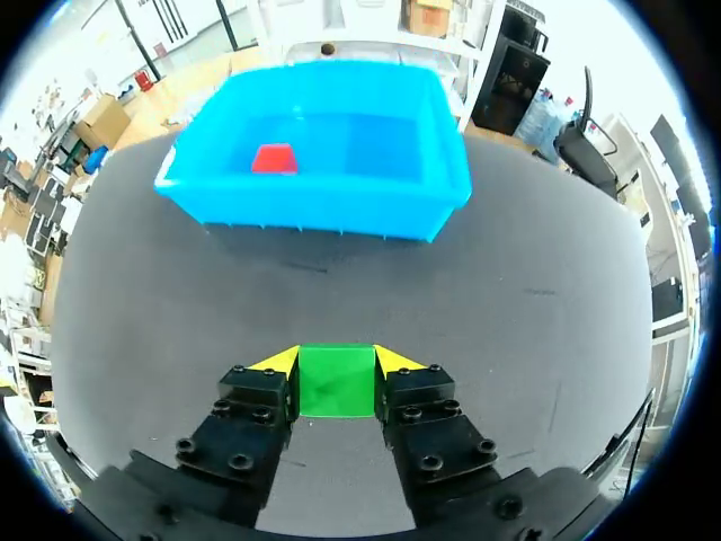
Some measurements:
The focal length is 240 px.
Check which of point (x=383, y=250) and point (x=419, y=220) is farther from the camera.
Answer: point (x=383, y=250)
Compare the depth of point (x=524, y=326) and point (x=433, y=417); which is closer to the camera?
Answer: point (x=433, y=417)
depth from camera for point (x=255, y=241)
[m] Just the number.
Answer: 0.191
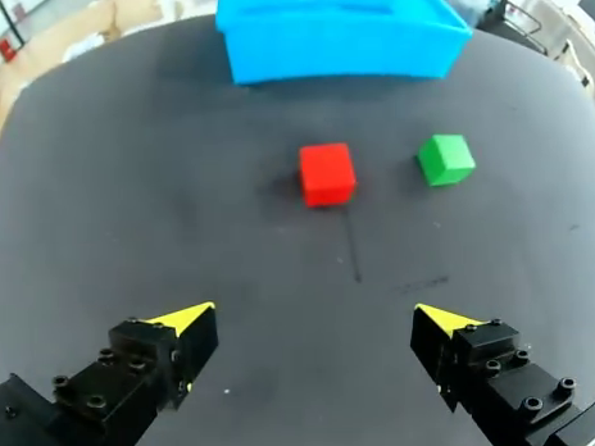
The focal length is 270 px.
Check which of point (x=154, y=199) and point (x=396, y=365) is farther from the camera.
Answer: point (x=154, y=199)
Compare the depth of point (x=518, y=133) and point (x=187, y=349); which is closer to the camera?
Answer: point (x=187, y=349)
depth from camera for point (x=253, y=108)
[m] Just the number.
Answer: 0.209
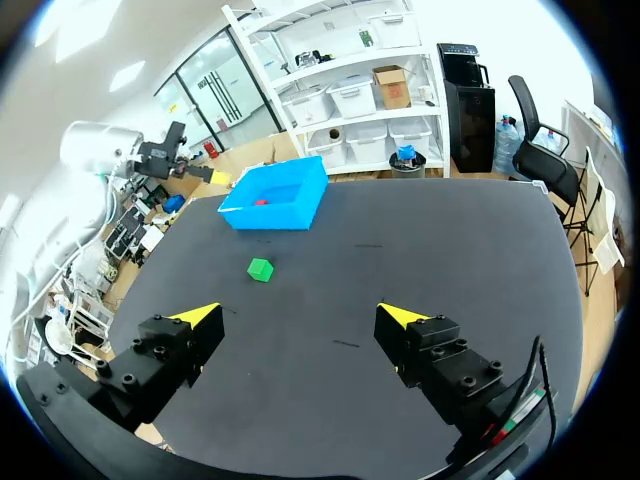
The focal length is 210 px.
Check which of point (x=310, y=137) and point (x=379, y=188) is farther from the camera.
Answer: point (x=310, y=137)
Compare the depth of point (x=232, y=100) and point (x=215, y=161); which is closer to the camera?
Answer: point (x=232, y=100)
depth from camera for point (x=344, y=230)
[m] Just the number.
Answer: 0.380
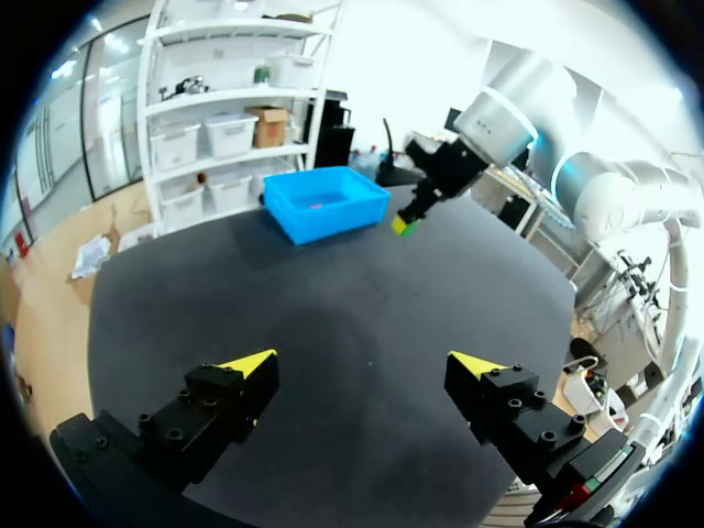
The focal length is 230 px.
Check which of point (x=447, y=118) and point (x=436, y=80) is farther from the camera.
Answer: point (x=447, y=118)
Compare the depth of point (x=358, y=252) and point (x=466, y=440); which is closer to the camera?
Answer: point (x=466, y=440)
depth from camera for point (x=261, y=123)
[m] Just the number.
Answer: 1.120
